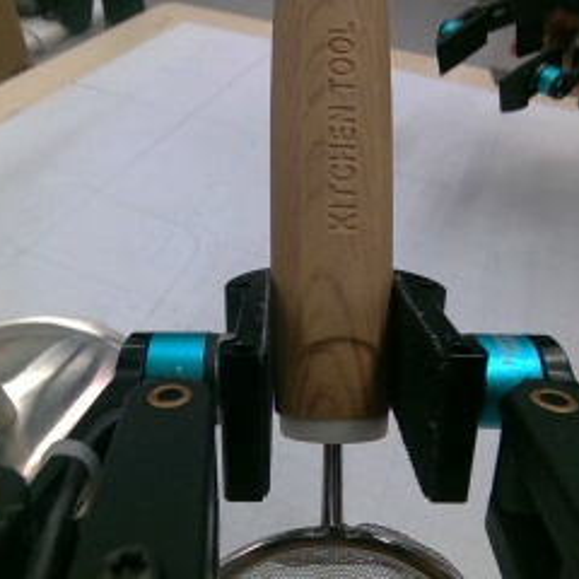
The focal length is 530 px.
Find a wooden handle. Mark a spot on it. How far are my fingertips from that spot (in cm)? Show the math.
Where the fingertips would meet: pixel (324, 324), depth ≈ 11.4 cm
Wooden handle: pixel (331, 199), depth ≈ 8.4 cm
Forward = object depth - fingertip depth = 8.4 - 11.4 = -3.0 cm
Right of the fingertips ≈ -0.1 cm
Down from the fingertips ≈ -2.2 cm
Straight-line distance = √(forward² + right² + down²) = √((-3.0)² + (-0.1)² + (-2.2)²) = 3.7 cm
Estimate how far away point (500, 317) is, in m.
0.316
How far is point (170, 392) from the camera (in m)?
0.066
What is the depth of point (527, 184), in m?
0.419
